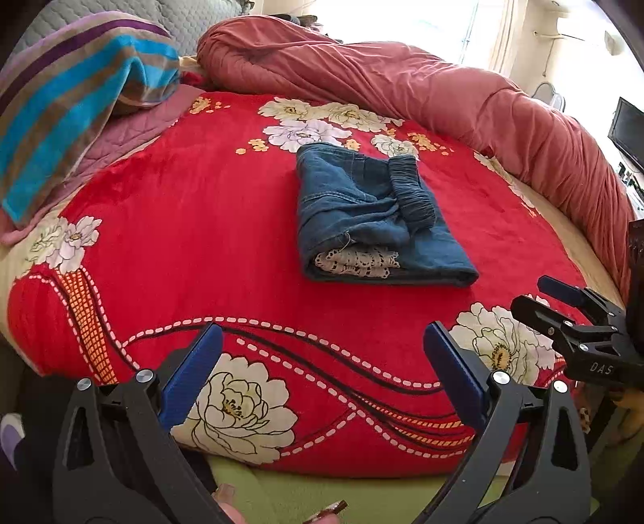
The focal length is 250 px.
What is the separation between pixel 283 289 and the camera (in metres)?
0.199

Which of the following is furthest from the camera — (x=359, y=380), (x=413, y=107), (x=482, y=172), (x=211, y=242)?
(x=413, y=107)

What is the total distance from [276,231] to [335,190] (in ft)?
0.234

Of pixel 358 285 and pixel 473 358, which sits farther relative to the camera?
pixel 358 285

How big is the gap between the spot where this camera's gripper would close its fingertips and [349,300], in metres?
0.075

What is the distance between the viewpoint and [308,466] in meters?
0.128

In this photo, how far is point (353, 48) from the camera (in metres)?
0.557

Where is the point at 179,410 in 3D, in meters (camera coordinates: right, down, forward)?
(-0.049, 0.053, 0.063)

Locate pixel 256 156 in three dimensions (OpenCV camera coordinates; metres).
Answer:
(-0.098, -0.153, 0.343)

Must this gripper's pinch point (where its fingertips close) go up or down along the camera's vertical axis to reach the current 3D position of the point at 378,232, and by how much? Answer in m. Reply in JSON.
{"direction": "up", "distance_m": 0.055}

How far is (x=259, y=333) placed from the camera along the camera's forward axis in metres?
0.171

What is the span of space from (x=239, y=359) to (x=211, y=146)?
347 millimetres

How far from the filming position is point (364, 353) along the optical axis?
6.80 inches

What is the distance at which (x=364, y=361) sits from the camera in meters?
0.169

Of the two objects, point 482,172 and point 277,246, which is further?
point 482,172

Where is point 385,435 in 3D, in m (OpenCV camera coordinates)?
(0.045, 0.124, 0.137)

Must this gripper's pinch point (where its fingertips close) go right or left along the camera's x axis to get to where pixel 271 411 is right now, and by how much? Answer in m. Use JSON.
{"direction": "left", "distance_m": 0.033}

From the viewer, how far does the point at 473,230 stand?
311 mm

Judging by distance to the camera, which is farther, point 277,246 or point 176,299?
point 277,246

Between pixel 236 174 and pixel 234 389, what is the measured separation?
26.4 centimetres

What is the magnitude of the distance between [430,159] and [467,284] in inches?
13.27

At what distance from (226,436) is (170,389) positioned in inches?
4.05

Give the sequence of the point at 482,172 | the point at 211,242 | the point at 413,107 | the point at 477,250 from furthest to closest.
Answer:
the point at 413,107 > the point at 482,172 > the point at 477,250 > the point at 211,242

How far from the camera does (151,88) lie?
0.359 metres

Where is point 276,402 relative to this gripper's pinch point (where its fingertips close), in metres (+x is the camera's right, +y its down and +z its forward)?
(-0.030, 0.061, 0.012)

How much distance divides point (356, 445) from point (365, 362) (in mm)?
63

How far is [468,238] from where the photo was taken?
29.3cm
